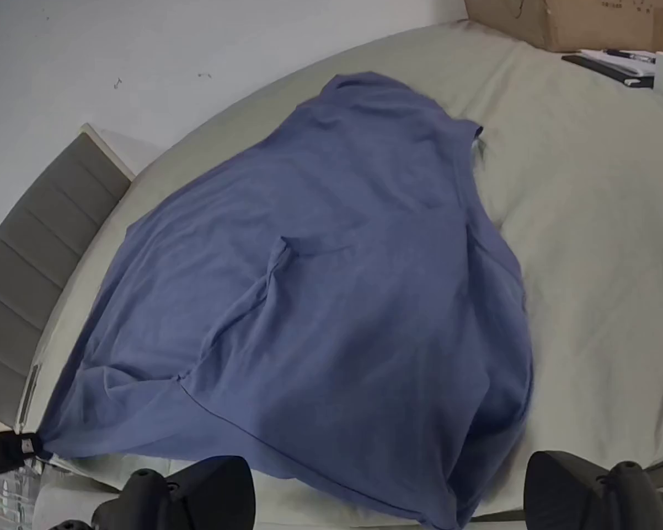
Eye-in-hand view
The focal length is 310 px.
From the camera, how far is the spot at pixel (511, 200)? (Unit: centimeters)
approx. 21.0 cm
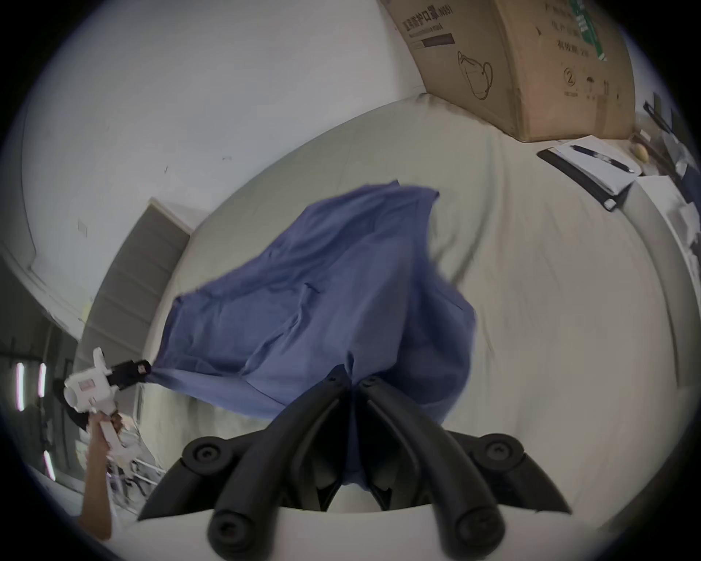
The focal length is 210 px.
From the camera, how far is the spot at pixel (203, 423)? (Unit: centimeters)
approx. 24.7 cm
